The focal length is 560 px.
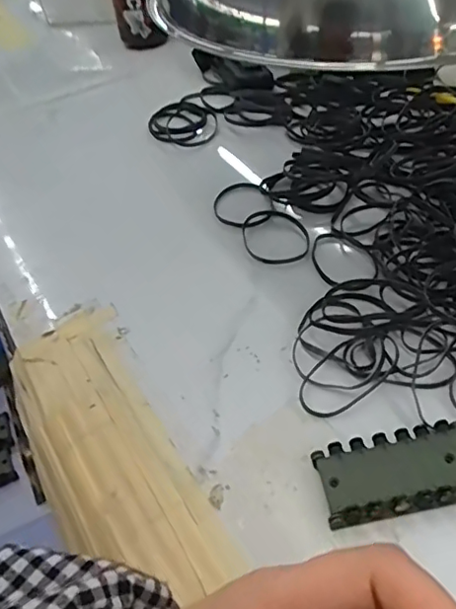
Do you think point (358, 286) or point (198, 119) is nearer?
point (358, 286)

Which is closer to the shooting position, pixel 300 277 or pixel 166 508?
pixel 166 508

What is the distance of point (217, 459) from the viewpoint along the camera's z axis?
13.27 inches

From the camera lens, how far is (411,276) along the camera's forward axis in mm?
410

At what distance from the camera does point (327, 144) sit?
565 mm

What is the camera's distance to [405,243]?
0.436m

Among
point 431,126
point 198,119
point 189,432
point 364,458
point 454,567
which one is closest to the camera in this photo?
point 454,567

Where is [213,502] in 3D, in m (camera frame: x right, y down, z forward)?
(-0.008, 0.112, 0.318)

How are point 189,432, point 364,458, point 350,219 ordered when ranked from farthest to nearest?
point 350,219 > point 189,432 > point 364,458

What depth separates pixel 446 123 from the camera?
1.753ft

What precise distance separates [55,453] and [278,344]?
0.524 feet

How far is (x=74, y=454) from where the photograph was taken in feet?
1.113

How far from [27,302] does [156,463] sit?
18.8 centimetres

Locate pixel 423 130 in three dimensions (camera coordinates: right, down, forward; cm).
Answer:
(19.5, -17.3, 54.8)

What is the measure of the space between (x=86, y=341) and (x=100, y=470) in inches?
4.48

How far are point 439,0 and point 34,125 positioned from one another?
1.477 feet

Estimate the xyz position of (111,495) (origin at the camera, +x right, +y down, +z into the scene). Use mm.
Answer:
(-66, 108, 322)

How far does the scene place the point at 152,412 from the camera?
0.365m

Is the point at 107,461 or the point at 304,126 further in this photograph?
the point at 304,126

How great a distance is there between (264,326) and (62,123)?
0.362 metres

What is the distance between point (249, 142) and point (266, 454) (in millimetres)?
380

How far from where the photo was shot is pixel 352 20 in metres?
0.330

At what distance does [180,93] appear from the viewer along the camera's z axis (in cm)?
69.0
